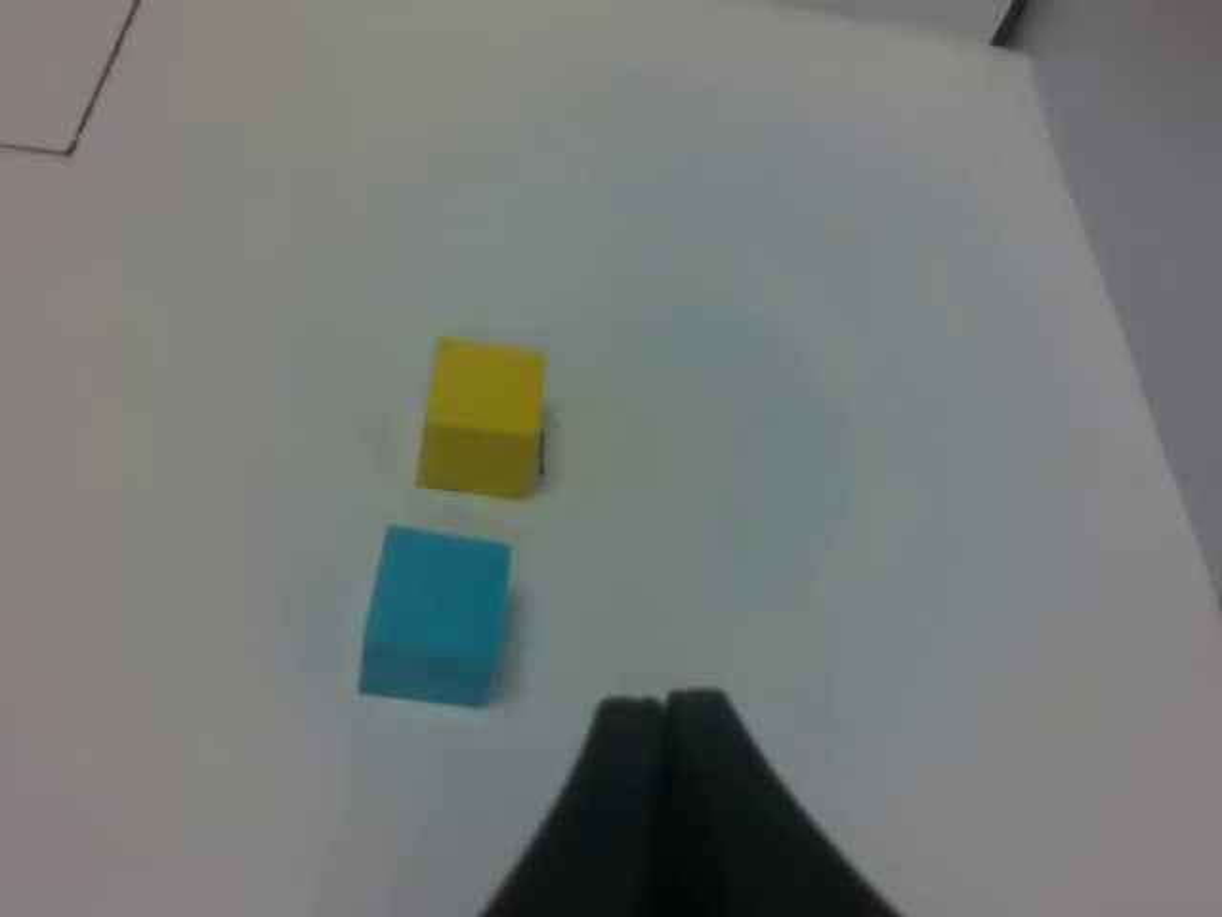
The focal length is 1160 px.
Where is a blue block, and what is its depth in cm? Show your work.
Pixel: (440, 606)
Edges: (424, 699), (448, 535)
Apparent size = √((448 − 424)² + (699 − 535)²) = 166 px
True size ≈ 5.2 cm
Depth = focal length × true size / apparent size = 1160 × 5.2 / 166 = 36.3 cm
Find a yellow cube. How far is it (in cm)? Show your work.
Pixel: (485, 390)
Edges: (473, 492), (494, 344)
Apparent size = √((494 − 473)² + (492 − 344)²) = 149 px
True size ≈ 5.4 cm
Depth = focal length × true size / apparent size = 1160 × 5.4 / 149 = 42.0 cm
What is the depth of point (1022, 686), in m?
0.430
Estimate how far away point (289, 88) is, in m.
0.537
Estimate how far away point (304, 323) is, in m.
0.455
